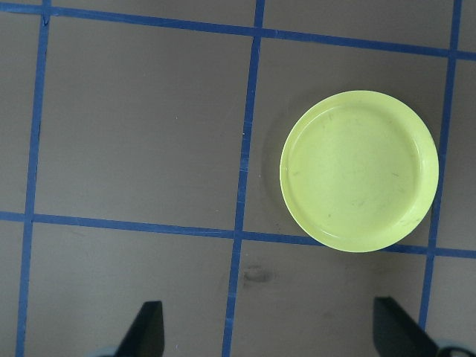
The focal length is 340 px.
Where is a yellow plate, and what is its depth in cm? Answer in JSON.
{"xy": [359, 166], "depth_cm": 40.5}
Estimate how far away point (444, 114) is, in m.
0.409
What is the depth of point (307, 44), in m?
0.398
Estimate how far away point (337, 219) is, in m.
0.406
